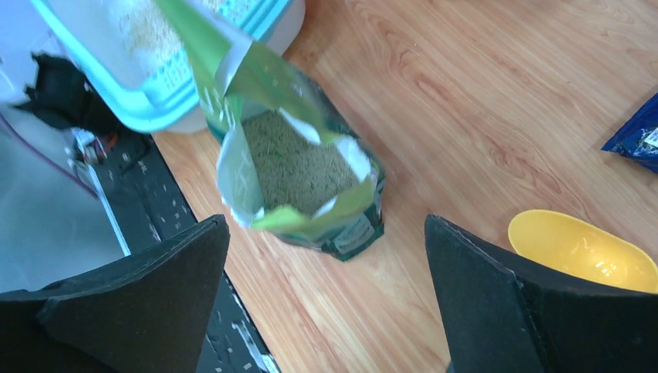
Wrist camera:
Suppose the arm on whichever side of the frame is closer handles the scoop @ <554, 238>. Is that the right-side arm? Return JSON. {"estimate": "yes"}
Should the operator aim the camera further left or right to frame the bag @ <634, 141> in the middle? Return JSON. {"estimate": "right"}
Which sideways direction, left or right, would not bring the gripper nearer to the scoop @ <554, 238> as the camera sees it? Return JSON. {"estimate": "left"}
